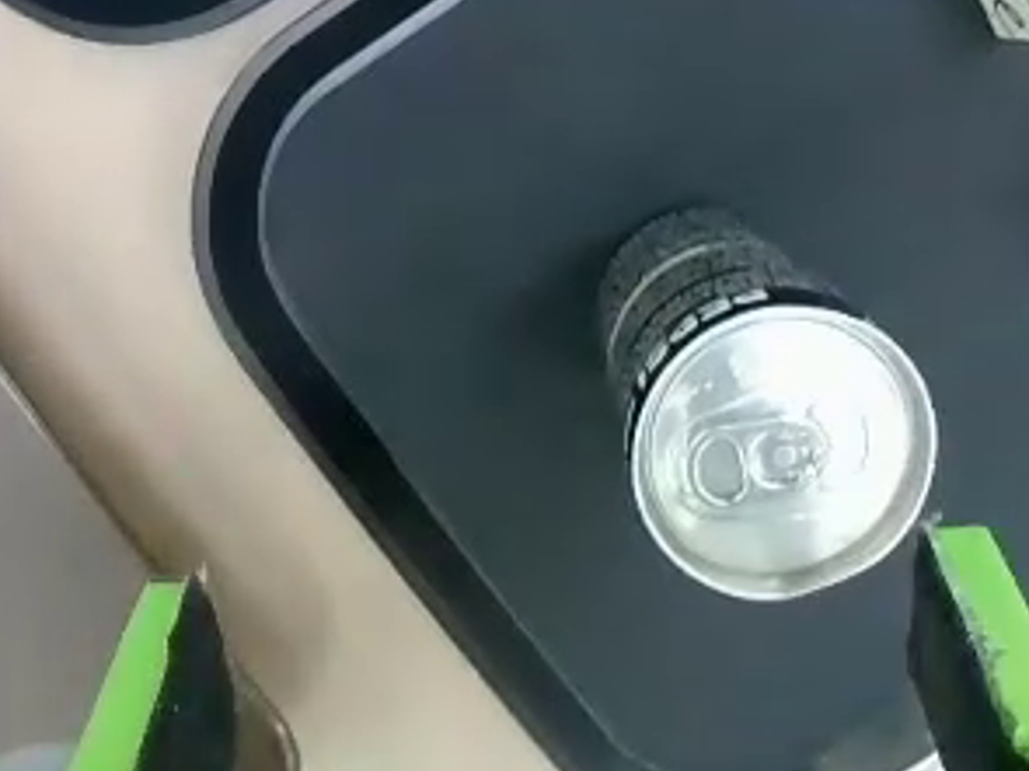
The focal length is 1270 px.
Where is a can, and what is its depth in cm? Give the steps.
Pixel: (779, 430)
Edges: (627, 428), (913, 366)
Size in the image = √((913 - 627)² + (428 - 366)²) = 293 px
Physical size ≈ 4.9 cm
Distance from the camera = focal length × physical size / size in the image = 1270 × 4.9 / 293 = 21.2 cm
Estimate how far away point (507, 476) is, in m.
0.327
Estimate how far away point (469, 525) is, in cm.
32.9
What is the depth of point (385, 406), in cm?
32.3
